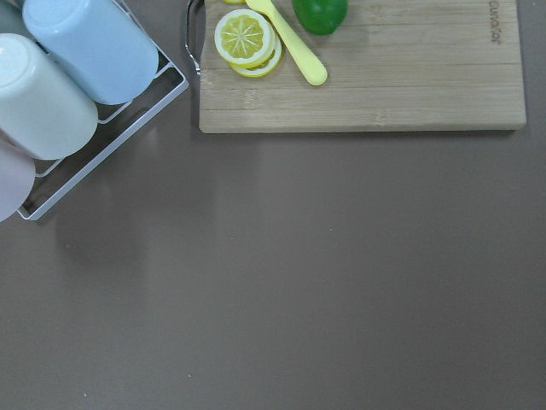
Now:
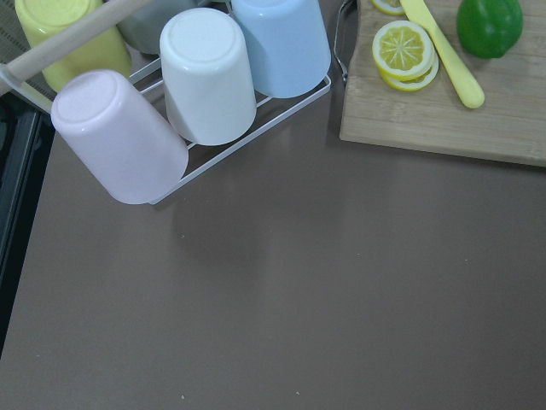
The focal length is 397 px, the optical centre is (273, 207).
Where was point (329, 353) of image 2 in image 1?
[214, 334]
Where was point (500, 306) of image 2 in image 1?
[365, 267]
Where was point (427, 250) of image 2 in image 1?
[294, 225]
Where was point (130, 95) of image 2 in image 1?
out of view
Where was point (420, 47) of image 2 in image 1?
[259, 33]
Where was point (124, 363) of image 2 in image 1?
[28, 372]
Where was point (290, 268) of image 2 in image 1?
[170, 261]
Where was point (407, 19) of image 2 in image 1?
[247, 6]
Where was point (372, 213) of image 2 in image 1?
[240, 198]
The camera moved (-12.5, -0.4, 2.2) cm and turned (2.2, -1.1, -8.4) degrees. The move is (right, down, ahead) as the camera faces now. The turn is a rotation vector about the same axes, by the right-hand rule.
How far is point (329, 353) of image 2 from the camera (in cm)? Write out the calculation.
Same point in image 1: (214, 334)
Lens distortion: small
Without the rotation = (214, 334) rotated by (-2.2, 1.1, 8.4) degrees = (202, 341)
Disparity in x = 202 - 329 = -127 px
Pixels from centre = 202 - 273 = -71 px
Depth = (focal length * move right - pixels from centre * move ahead) / disparity = (397 * (-12.5) - (-71) * 2.2) / (-127) = (-4962.5 - (-156.2)) / (-127) = -4806.3 / (-127) = 37.8 cm
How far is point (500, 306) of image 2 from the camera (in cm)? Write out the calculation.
Same point in image 1: (365, 267)
Lens distortion: small
Without the rotation = (365, 267) rotated by (-2.2, 1.1, 8.4) degrees = (363, 296)
Disparity in x = 363 - 500 = -137 px
Pixels from centre = 363 - 273 = 90 px
Depth = (focal length * move right - pixels from centre * move ahead) / disparity = (397 * (-12.5) - 90 * 2.2) / (-137) = (-4962.5 - 198) / (-137) = -5160.5 / (-137) = 37.7 cm
